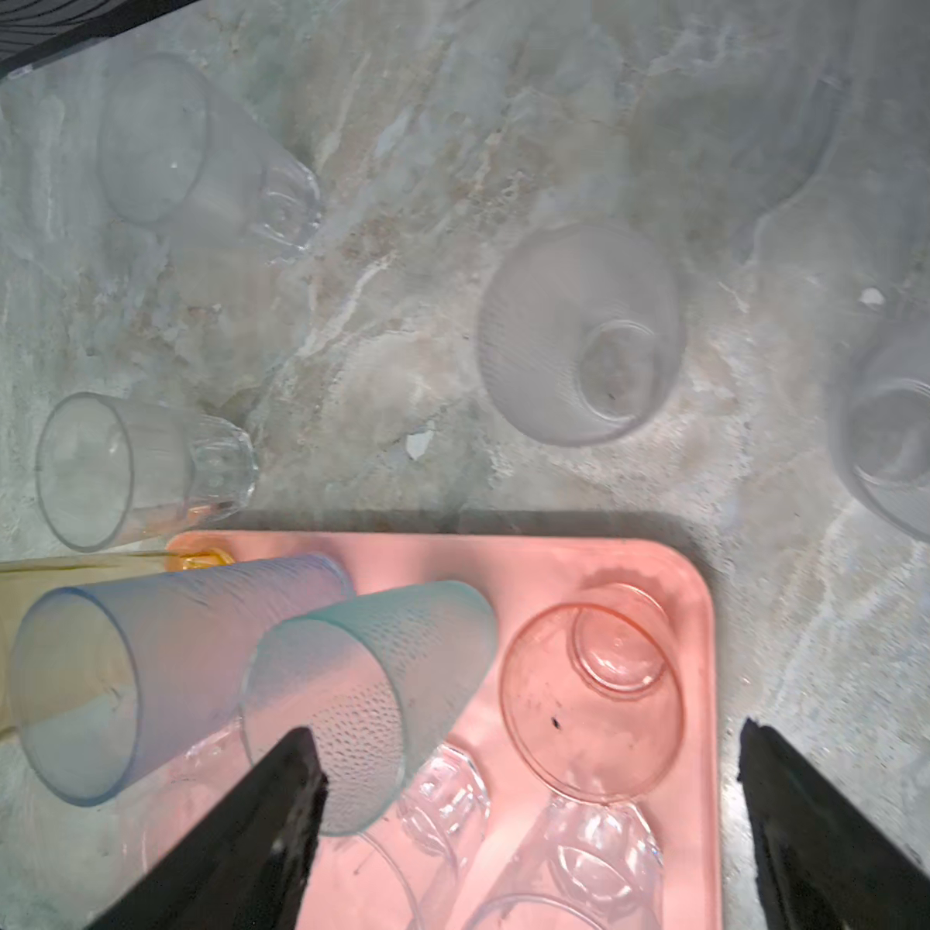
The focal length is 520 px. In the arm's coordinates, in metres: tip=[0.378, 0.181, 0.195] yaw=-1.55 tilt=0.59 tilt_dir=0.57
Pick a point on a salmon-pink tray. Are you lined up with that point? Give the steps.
Salmon-pink tray: at (523, 573)
Going straight down, the gripper lands at: (639, 579)
Error right in the picture ≈ -0.063 m
Error up in the picture ≈ -0.002 m
Picture right, in the arm's axes = (cos(yaw), sin(yaw)) = (cos(-1.55), sin(-1.55)) = (0.021, -1.000)
Picture up, in the arm's axes = (-sin(yaw), cos(yaw)) = (1.000, 0.021)
Move = error right * picture right + error up * picture up = -0.063 * (0.021, -1.000) + (-0.002) * (1.000, 0.021) = (-0.003, 0.063) m
New position = tip + move = (0.378, 0.181) + (-0.003, 0.063) = (0.375, 0.244) m
Length of the move = sqrt((-0.003)^2 + 0.063^2) = 0.063 m
Lined up (within 0.02 m)? 0.063 >= 0.02, so no
